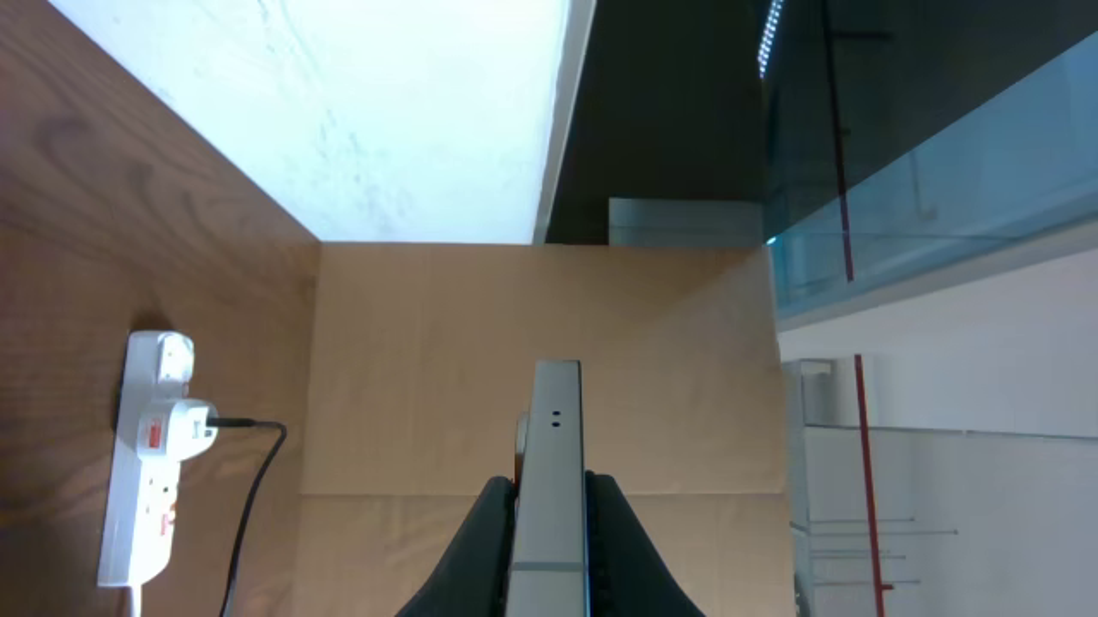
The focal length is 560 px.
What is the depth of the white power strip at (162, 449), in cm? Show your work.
Physical size: about 20.8 cm
Endpoints: (146, 581), (178, 333)
Size in the image = sqrt((178 - 146)^2 + (581 - 333)^2) = 250 px
Distance from the camera = focal length * physical size / size in the image = 560 * 20.8 / 250 = 46.6 cm
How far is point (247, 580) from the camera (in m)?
0.690
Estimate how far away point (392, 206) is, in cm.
77.9
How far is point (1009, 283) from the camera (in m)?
1.455
